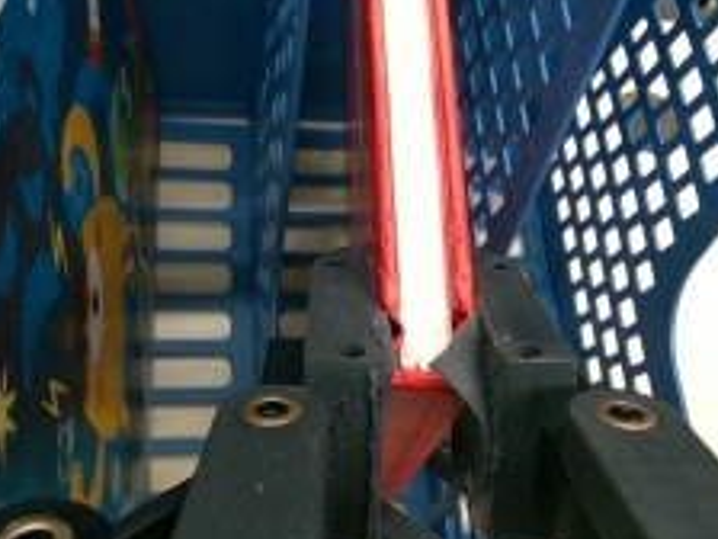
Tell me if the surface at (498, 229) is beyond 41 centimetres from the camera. no
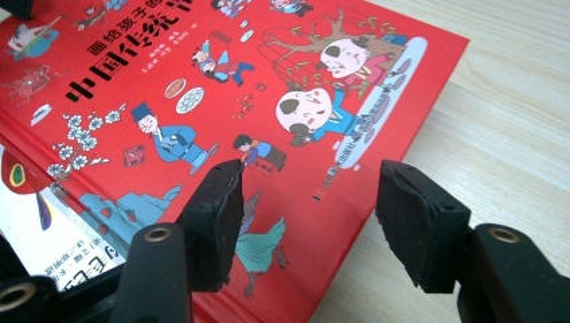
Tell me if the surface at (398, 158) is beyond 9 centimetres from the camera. yes
